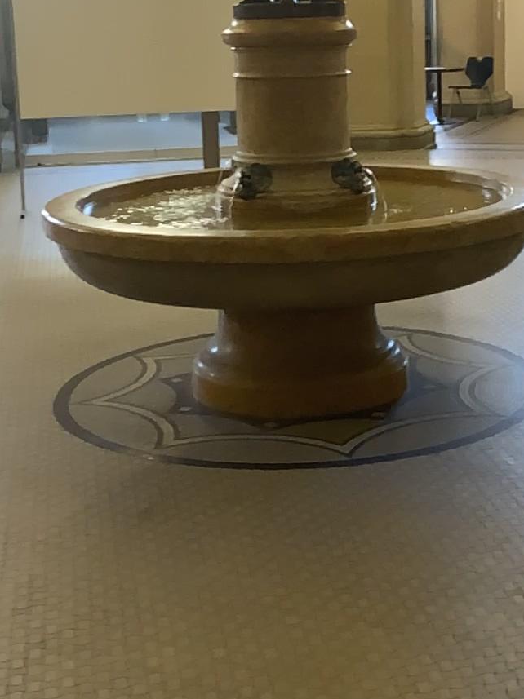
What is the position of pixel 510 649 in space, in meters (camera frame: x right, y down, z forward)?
(0.59, 0.71, 3.16)

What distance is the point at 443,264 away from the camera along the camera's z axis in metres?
4.47

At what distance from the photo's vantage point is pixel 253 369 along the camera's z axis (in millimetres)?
4953

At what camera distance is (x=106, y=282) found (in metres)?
4.59

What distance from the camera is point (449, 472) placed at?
4293 millimetres

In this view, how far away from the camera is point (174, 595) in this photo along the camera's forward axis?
3525 mm

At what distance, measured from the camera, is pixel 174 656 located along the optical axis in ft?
10.5

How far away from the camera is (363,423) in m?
4.80

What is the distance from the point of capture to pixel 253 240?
14.3 ft

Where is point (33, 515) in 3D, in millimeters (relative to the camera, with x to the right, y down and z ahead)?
(-691, 497, 4074)

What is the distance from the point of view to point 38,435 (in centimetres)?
479
